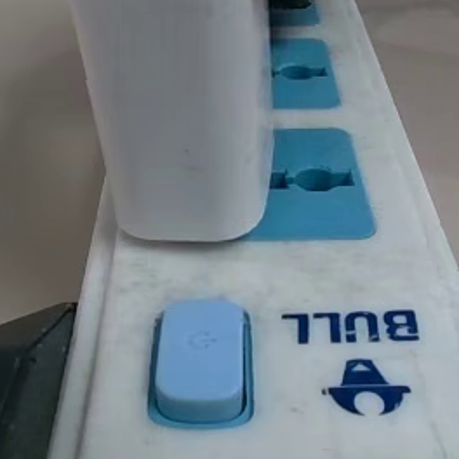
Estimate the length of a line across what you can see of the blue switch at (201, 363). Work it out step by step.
Physical size: about 1.2 cm
Endpoints: (153, 363), (249, 363)
Size in pixels = 249 - 153 = 96 px
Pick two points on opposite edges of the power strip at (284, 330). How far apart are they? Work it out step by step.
Physical size: about 6.1 cm
Endpoints: (58, 415), (455, 267)
Size in pixels = sqrt((455 - 58)^2 + (415 - 267)^2) = 424 px
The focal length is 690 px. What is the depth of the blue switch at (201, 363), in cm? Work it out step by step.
Distance from the camera = focal length * physical size / size in pixels = 690 * 1.2 / 96 = 8.6 cm
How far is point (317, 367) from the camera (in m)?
0.088
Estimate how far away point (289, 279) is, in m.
0.100
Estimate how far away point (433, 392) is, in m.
0.085
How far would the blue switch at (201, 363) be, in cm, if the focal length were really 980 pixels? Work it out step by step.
Distance from the camera = focal length * physical size / size in pixels = 980 * 1.2 / 96 = 12.2 cm
